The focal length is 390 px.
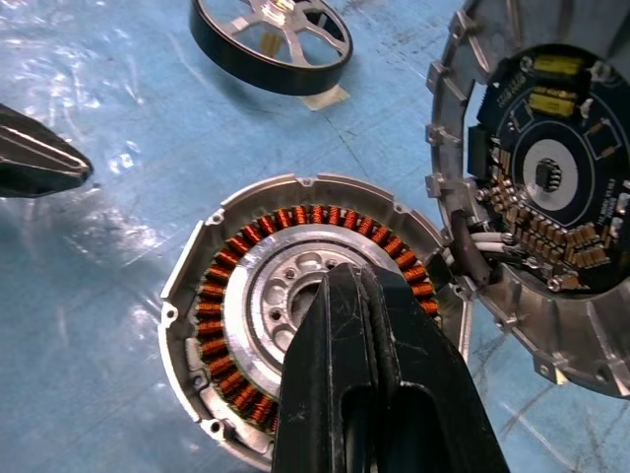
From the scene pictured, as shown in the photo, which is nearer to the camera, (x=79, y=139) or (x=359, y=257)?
(x=359, y=257)

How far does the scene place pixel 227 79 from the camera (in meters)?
0.21

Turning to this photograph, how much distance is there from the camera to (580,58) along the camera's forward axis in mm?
70

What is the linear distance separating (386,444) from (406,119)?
6.94 inches

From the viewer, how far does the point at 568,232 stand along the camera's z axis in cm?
8.4

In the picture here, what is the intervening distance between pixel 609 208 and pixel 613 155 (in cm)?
1.0

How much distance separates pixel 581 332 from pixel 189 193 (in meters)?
0.15

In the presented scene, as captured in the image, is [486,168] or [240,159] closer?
[486,168]

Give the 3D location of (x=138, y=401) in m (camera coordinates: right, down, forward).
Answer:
(-0.060, 0.055, 0.132)

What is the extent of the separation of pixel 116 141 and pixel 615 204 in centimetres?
19.0

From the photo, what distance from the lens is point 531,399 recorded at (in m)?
0.14

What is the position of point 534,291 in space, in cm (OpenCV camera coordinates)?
(5.4, 1.2, 9.5)

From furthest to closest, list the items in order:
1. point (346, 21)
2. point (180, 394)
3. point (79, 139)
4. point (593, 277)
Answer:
point (346, 21) → point (79, 139) → point (180, 394) → point (593, 277)

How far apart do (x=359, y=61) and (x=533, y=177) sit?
16.2cm

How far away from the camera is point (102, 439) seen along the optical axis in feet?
0.41

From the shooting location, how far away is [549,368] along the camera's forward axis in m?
0.09

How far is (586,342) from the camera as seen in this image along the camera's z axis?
8.1cm

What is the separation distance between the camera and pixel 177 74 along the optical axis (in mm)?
207

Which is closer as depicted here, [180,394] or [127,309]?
[180,394]

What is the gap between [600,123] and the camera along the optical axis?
71mm

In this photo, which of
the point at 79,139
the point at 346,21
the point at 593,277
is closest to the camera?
the point at 593,277

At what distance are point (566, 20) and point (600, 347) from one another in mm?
63

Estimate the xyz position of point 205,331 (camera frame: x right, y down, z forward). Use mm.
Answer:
(-33, 28, 119)
